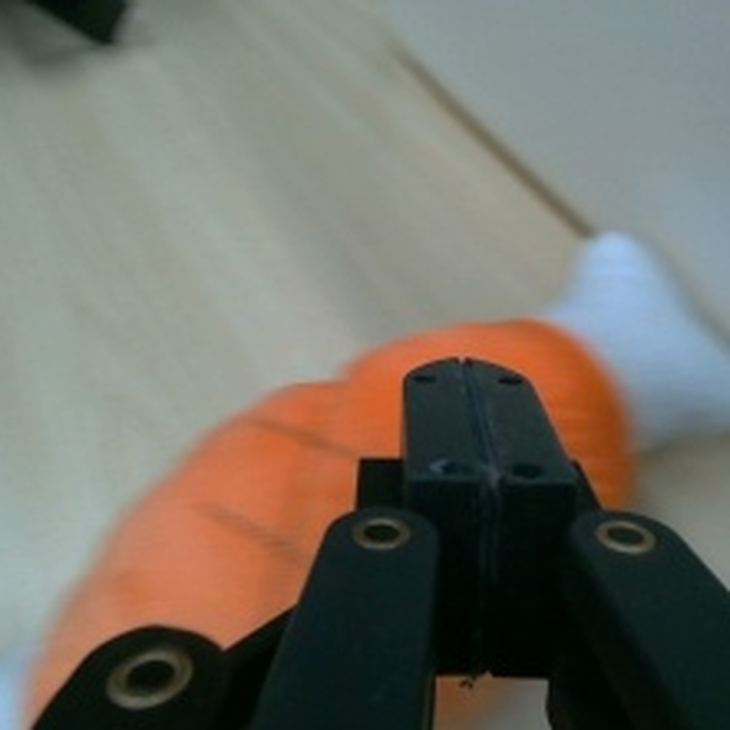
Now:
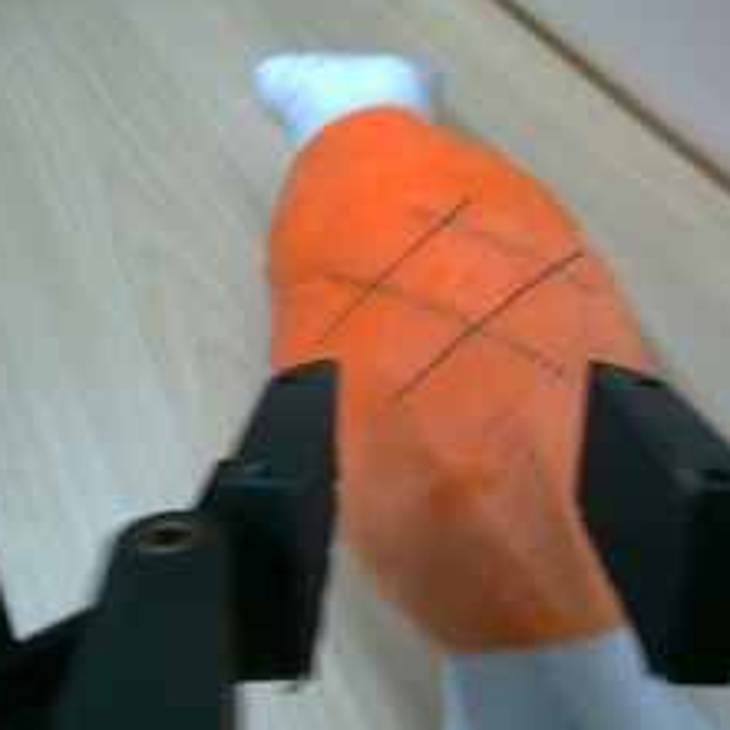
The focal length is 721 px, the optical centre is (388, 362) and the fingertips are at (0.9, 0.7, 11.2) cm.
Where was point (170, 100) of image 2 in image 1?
[146, 228]
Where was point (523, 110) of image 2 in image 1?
[512, 261]
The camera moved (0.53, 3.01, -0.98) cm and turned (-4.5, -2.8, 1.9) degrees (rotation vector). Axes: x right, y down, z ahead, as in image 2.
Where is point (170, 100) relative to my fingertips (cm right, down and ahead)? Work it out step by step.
Match in image 1: (146, 228)
Lens distortion: small
Corrected for the turn = (146, 228) rotated by (4.5, 2.8, -1.9) degrees = (176, 179)
Shift in y = 179 - 100 = 79 px
Pixels from centre = 179 - 362 = -183 px
Depth = (focal length × move down - pixels from centre × move ahead) / shift = (721 × 3.01 - (-183) × (-0.98)) / 79 = (2170.21 - 179.34) / 79 = 1990.87 / 79 = 25.2 cm
Right of the camera = (x - centre x) × depth / focal length = (170 - 388) × 25.2 / 721 = -7.6 cm
Down from the camera = (y - centre y) × depth / focal length = (100 - 362) × 25.2 / 721 = -9.2 cm
Offset = (right, down, depth) - fingertips = (-7.6, -9.2, 25.2) - (0.9, 0.7, 11.2) = (-8.5, -9.9, 14.0) cm
Would the fingertips close on that exact spot? no
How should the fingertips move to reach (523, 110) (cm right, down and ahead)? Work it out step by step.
Match in image 1: (512, 261)
Lens distortion: small
Corrected for the turn = (512, 261) rotated by (4.5, 2.8, -1.9) degrees = (546, 196)
Shift in y = 196 - 110 = 86 px
Pixels from centre = 196 - 362 = -166 px
Depth = (focal length × move down - pixels from centre × move ahead) / shift = (721 × 3.01 - (-166) × (-0.98)) / 86 = (2170.21 - 162.68) / 86 = 2007.53 / 86 = 23.3 cm
Right of the camera = (x - centre x) × depth / focal length = (523 - 388) × 23.3 / 721 = 4.4 cm
Down from the camera = (y - centre y) × depth / focal length = (110 - 362) × 23.3 / 721 = -8.1 cm
Offset = (right, down, depth) - fingertips = (4.4, -8.1, 23.3) - (0.9, 0.7, 11.2) = (3.5, -8.8, 12.1) cm
Would the fingertips close on that exact spot? no
